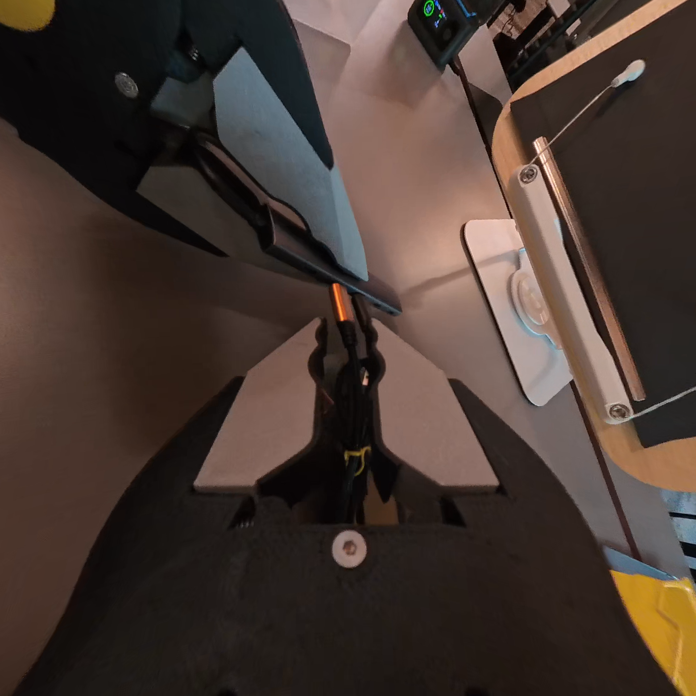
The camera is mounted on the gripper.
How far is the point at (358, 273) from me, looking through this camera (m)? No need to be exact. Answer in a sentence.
The point at (358, 273) appears at a camera distance of 0.15 m.
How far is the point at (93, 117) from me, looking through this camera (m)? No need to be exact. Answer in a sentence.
The point at (93, 117) appears at a camera distance of 0.09 m.
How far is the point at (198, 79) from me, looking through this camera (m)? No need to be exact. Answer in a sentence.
The point at (198, 79) appears at a camera distance of 0.09 m.
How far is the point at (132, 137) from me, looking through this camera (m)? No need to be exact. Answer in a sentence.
The point at (132, 137) appears at a camera distance of 0.10 m.
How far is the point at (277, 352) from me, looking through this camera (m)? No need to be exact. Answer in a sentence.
The point at (277, 352) appears at a camera distance of 0.11 m.
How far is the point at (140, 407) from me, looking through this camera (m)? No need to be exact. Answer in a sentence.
The point at (140, 407) appears at a camera distance of 0.14 m.
